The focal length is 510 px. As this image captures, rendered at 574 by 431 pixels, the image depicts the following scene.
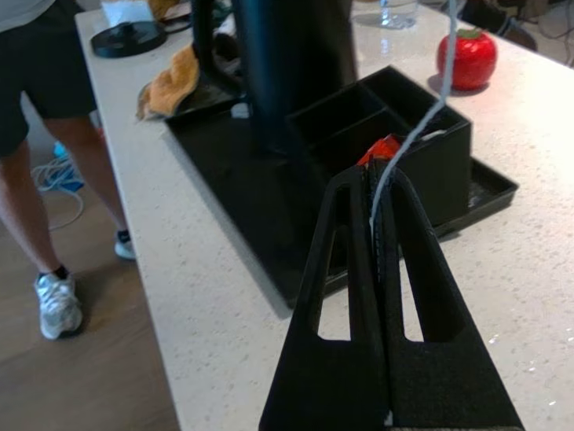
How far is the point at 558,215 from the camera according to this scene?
0.435 metres

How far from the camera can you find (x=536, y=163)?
497mm

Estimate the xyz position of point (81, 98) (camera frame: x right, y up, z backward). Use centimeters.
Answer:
(-53.5, 30.7, -136.6)

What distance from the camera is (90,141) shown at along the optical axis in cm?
156.4

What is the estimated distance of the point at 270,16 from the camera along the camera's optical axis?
487 mm

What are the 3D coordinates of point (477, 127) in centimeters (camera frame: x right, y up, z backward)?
(22.1, 10.2, -56.7)

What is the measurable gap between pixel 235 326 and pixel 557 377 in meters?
0.233

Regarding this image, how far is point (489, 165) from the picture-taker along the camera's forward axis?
50.7cm

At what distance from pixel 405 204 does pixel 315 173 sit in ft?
1.036

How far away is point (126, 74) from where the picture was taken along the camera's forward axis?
0.871 m

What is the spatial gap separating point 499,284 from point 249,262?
21.2 cm

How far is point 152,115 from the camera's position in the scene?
0.727 metres

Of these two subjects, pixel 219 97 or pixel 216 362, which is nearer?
pixel 216 362

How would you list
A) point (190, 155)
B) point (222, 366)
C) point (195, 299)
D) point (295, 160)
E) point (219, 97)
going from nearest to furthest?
1. point (222, 366)
2. point (195, 299)
3. point (295, 160)
4. point (190, 155)
5. point (219, 97)

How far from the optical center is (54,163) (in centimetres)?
236.5

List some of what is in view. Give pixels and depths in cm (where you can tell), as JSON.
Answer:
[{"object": "organizer box", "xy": [418, 141]}, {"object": "black tray", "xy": [245, 174], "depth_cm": 56.4}, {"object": "red packet", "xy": [380, 149]}, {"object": "black kettle", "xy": [293, 34], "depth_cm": 49.3}]

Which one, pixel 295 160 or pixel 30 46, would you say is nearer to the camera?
pixel 295 160

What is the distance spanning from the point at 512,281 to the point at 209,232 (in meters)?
0.280
